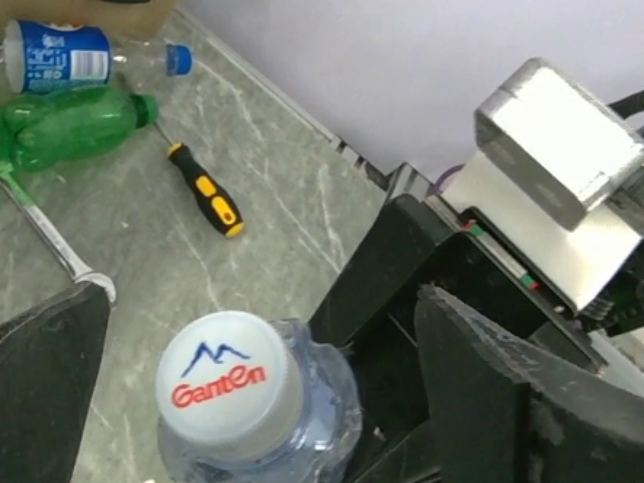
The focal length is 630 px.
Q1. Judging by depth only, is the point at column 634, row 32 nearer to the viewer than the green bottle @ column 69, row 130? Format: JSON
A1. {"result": false}

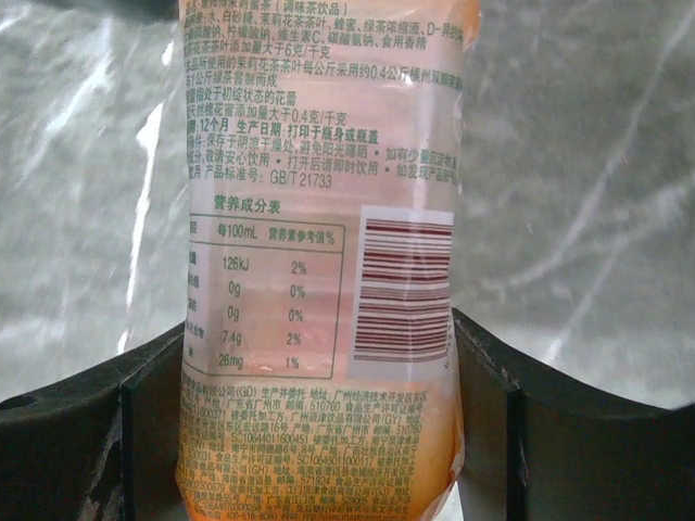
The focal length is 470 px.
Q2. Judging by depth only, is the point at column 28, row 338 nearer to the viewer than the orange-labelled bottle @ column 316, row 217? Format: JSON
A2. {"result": false}

